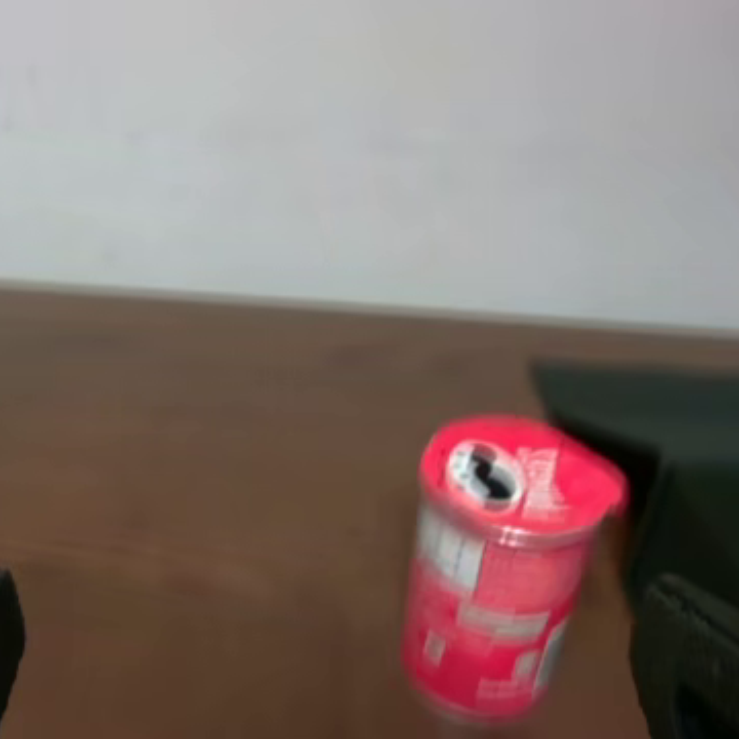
- How far do the fingertips need to slide left or right to match up with the red can near (x=520, y=491)? (in centimeters)
- Right 7.2 centimeters.
- How far must the end effector move forward until its tips are level with the red can near (x=520, y=491)? (in centimeters)
- About 12.8 centimeters.
